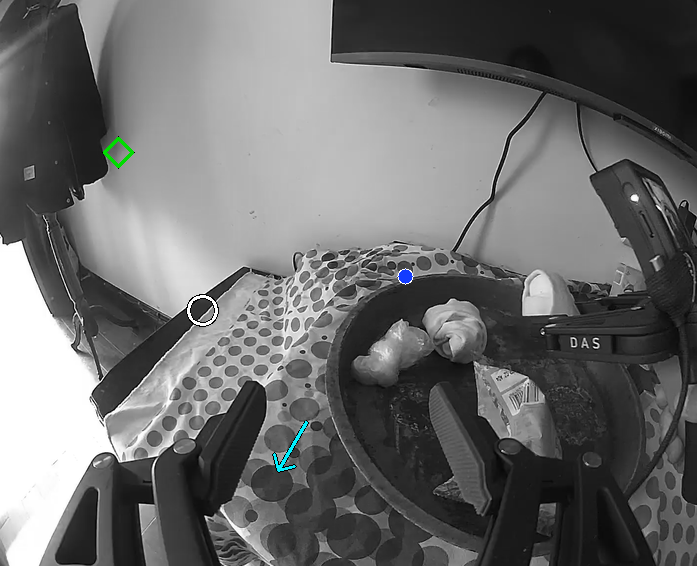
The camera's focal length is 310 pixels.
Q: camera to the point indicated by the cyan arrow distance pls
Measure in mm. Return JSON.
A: {"result_mm": 181}
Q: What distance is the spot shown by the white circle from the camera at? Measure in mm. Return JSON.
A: {"result_mm": 568}
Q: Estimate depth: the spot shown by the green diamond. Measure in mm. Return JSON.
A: {"result_mm": 770}
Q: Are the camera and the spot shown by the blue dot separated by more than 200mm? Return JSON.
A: {"result": true}
